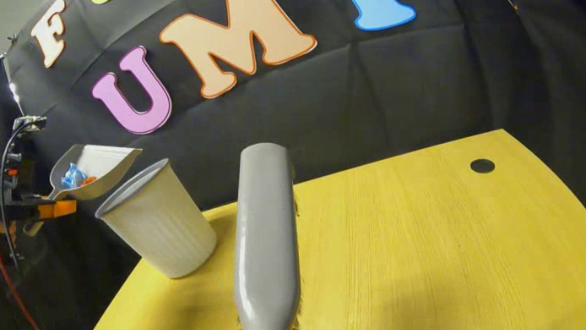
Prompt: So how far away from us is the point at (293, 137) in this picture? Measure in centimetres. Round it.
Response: 73 centimetres

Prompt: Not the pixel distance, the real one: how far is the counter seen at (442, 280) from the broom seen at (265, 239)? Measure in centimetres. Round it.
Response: 29 centimetres

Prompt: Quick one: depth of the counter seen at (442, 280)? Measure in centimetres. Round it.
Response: 28 centimetres

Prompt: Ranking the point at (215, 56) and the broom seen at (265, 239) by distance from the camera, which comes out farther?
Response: the point at (215, 56)

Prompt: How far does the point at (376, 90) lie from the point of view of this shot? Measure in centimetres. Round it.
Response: 64 centimetres

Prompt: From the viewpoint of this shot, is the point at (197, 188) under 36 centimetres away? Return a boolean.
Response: false

